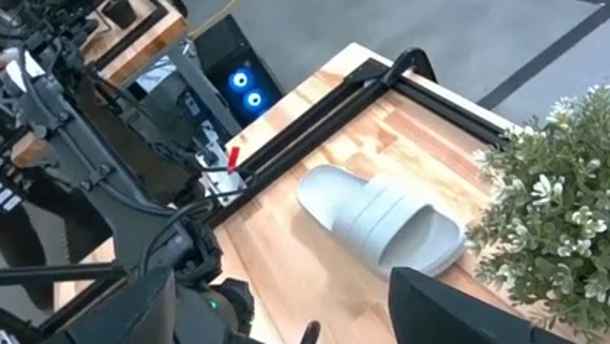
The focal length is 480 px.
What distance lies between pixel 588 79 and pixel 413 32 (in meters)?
0.888

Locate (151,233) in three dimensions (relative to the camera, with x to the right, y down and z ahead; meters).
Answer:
(-0.132, 0.052, 0.393)

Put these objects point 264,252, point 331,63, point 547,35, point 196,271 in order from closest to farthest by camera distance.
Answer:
point 196,271 < point 264,252 < point 331,63 < point 547,35

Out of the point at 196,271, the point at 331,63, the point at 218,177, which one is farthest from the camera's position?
the point at 331,63

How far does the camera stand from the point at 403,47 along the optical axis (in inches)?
93.54

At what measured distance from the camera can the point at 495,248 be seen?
388mm

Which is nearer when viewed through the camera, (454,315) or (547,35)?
(454,315)

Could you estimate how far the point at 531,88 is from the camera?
1.819 meters

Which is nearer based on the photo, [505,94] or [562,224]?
[562,224]

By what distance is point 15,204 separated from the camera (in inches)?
68.43

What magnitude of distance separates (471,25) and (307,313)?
1967 mm

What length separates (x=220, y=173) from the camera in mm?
790

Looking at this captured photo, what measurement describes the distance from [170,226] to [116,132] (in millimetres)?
231

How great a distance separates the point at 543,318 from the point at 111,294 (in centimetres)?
63.7

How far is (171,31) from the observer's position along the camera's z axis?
5.316 ft

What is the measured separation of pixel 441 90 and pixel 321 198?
0.247 m

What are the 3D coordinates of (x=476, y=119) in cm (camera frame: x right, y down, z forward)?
(22.1, -6.7, 65.9)

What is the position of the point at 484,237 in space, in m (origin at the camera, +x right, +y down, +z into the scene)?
(0.142, 0.053, 0.397)

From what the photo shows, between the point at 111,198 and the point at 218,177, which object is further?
the point at 218,177

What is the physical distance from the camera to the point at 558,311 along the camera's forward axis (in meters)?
0.329

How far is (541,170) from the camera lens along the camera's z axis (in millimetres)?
330

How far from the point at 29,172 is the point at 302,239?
1.528m

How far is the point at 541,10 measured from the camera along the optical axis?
6.793 feet
